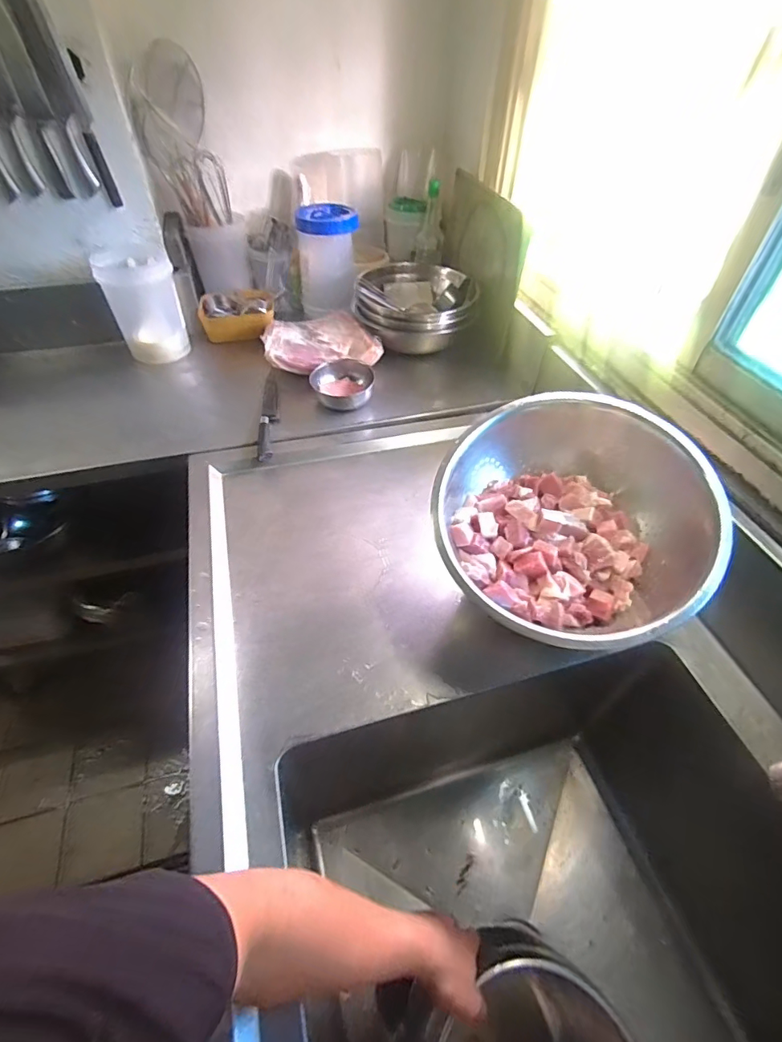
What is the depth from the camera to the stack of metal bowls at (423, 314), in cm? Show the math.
Edge pixels: (352, 308), (474, 308)
Physical size parallel to the image plane ~ 33.4 cm
Size in pixels = 474 - 352 = 122 px
Focal length ~ 470 px
Distance from the camera = focal length * physical size / size in pixels = 470 * 33.4 / 122 = 128.7 cm
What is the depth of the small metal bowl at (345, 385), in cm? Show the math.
Edge pixels: (309, 381), (374, 381)
Physical size parallel to the image plane ~ 15.2 cm
Size in pixels = 374 - 309 = 65 px
Distance from the camera = focal length * physical size / size in pixels = 470 * 15.2 / 65 = 109.9 cm
